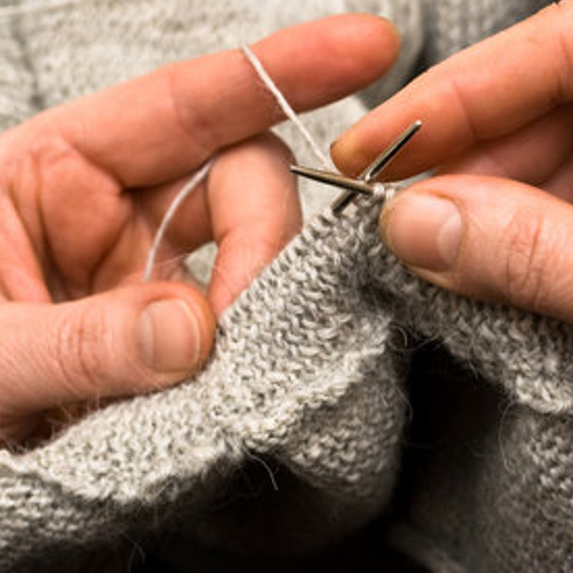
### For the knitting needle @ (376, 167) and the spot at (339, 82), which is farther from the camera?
spot at (339, 82)

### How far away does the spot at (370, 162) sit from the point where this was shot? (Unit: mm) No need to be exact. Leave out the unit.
302

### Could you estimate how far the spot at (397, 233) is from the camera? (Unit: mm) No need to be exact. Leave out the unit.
282

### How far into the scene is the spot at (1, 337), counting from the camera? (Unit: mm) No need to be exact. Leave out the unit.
316

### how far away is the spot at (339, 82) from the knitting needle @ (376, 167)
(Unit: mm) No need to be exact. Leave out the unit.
58

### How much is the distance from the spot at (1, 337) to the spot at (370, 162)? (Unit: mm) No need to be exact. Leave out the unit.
91

